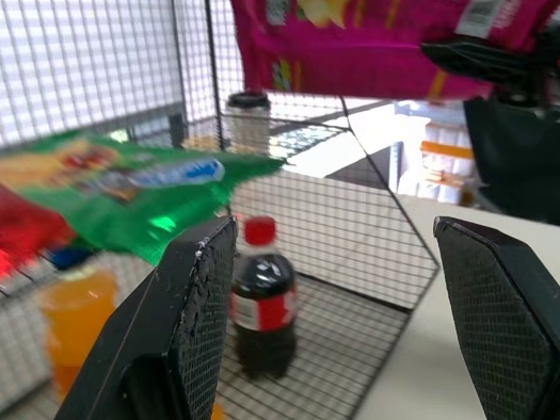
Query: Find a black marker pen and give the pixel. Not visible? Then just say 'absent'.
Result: absent
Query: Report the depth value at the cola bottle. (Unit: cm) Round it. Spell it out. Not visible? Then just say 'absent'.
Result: thirty-five centimetres
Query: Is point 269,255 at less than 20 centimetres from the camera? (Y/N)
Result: N
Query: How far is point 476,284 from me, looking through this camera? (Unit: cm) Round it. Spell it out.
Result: eight centimetres
